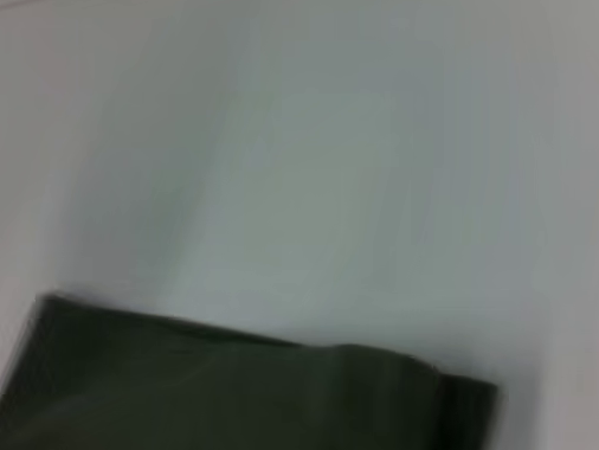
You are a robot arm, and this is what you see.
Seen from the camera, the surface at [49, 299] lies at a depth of 40.7 cm.
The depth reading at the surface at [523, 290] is 26.2 cm.
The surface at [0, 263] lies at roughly 46.2 cm from the camera.
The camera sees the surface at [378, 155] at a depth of 32.4 cm.
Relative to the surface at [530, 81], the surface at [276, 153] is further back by 6.3 cm.
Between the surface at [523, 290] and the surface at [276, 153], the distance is 14.7 cm.
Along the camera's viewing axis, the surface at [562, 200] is 26.8 cm out.
